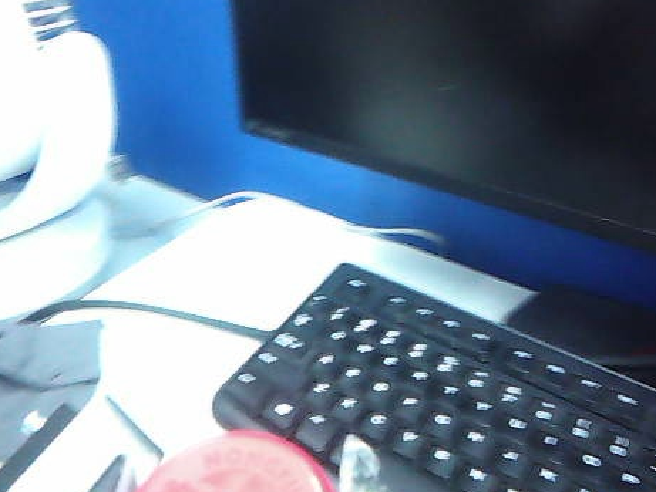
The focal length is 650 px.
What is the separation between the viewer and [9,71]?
436 mm

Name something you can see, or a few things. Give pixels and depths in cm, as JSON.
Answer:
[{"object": "keyboard", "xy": [504, 408], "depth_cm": 36.7}]

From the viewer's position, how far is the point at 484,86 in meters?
0.315

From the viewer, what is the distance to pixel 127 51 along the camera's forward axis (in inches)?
26.87

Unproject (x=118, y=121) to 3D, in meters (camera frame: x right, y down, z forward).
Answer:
(-0.247, -0.147, 0.748)

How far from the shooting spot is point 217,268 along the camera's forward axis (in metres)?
0.522

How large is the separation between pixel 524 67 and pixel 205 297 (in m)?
0.289

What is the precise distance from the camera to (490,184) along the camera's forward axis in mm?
341

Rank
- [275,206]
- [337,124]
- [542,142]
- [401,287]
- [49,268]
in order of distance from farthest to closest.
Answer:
[275,206] → [49,268] → [401,287] → [337,124] → [542,142]

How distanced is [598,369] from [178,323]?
10.73 inches

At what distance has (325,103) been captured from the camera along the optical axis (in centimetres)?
37.5

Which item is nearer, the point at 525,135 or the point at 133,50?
the point at 525,135

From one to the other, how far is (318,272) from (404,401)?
17.0 cm

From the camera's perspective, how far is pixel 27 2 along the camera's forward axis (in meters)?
0.455

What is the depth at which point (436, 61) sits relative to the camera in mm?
323

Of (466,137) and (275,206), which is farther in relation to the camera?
(275,206)

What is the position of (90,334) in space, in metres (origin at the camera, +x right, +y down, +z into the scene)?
(-0.159, 0.060, 0.432)

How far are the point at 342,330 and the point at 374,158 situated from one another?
11.5 centimetres
